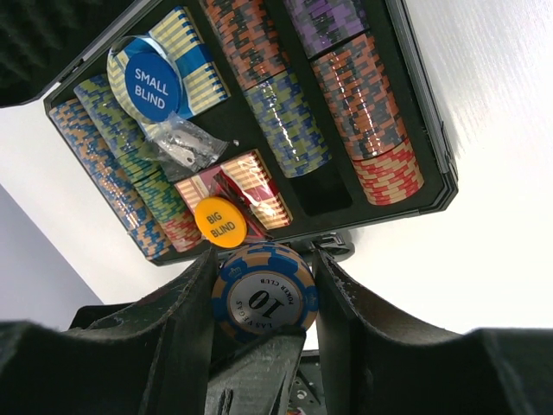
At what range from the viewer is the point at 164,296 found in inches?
3.66

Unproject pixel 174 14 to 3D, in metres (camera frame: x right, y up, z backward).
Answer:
(-0.067, 0.130, -0.222)

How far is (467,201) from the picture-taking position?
0.26 metres

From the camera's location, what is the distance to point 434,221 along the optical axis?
284 mm

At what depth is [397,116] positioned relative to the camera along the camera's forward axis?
0.20 m

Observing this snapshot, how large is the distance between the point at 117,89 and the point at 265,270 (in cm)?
22.6

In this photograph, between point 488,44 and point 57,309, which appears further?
point 57,309

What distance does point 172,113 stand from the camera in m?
0.24

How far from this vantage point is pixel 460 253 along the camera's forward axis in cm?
28.9

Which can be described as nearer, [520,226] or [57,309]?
[520,226]

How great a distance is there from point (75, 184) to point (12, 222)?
25.5cm

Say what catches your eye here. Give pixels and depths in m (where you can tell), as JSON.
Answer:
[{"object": "blue SMALL BLIND button", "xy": [152, 86], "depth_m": 0.241}, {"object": "small clear plastic bag", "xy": [183, 149]}, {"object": "orange BIG BLIND button", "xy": [221, 222], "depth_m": 0.281}]

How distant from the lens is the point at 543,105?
0.21 m

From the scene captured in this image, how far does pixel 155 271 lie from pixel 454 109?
16.91 inches

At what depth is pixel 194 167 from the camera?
0.28m

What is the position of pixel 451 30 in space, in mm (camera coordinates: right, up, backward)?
(112, 115, -214)

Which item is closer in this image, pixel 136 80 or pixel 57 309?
pixel 136 80

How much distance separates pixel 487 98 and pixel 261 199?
0.17m
